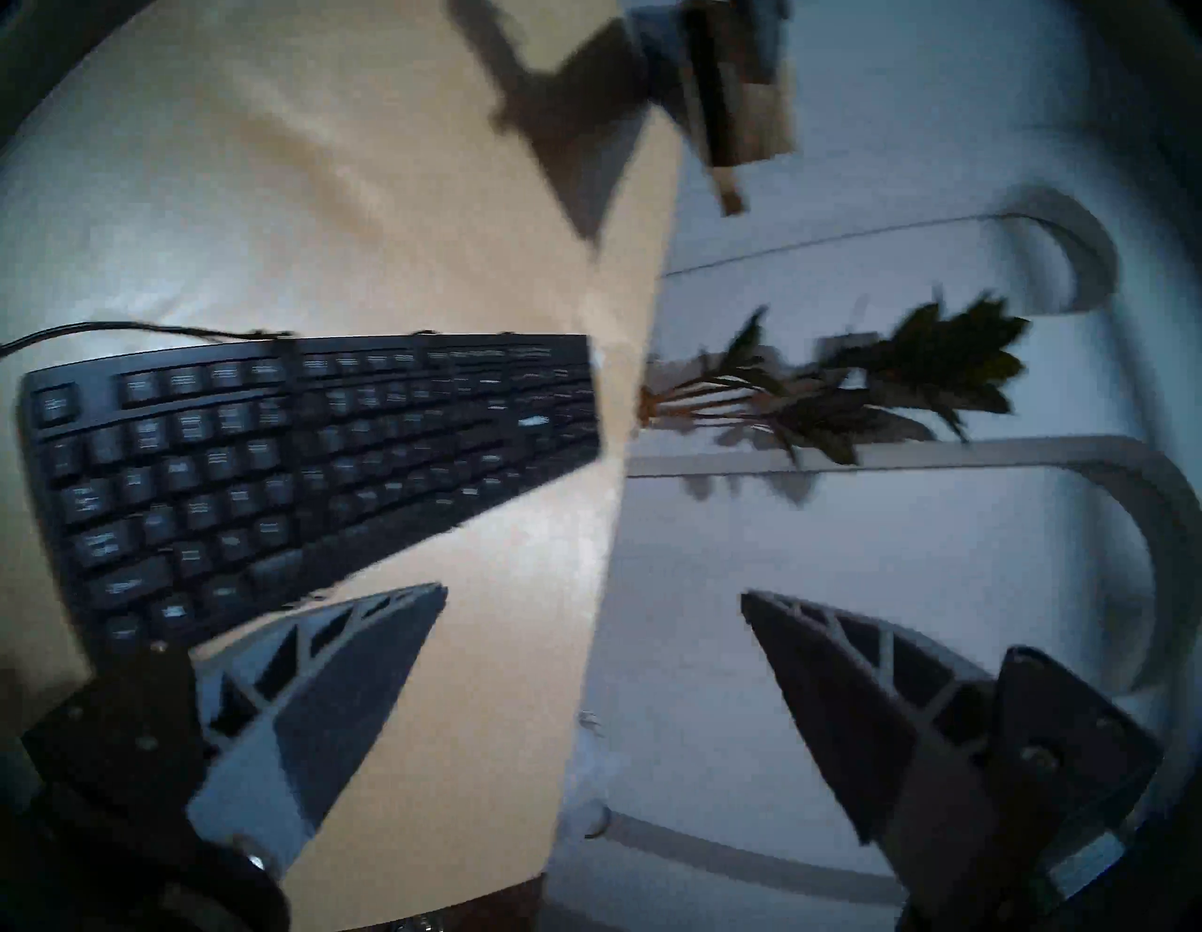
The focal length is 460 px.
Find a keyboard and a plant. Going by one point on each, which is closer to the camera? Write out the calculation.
Keyboard: pixel (210, 483), depth ≈ 19.7 cm
Plant: pixel (941, 364), depth ≈ 125.6 cm
Depths: 19.7 < 125.6
Answer: keyboard
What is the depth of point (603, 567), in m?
0.516
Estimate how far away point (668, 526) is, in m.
1.961
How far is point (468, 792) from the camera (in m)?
0.334
